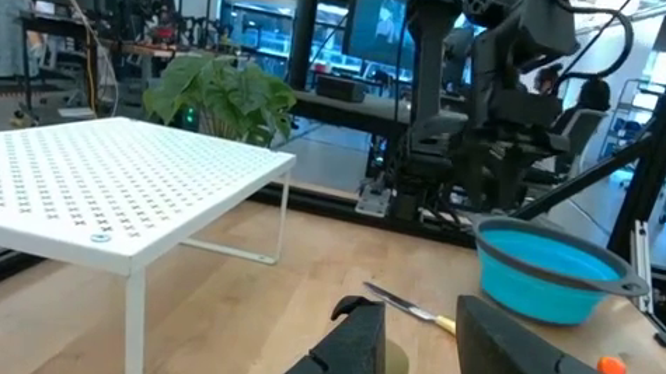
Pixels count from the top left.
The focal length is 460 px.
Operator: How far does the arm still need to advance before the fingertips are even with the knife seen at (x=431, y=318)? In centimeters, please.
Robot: 34.4 centimeters
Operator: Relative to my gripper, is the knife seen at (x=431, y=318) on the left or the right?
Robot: right
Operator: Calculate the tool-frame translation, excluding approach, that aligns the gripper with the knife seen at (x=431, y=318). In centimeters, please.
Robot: 4.9 centimeters right, then 20.4 centimeters down
